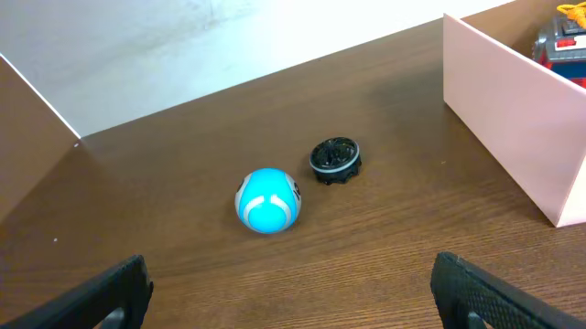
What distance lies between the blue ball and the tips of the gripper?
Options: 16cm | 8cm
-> 16cm
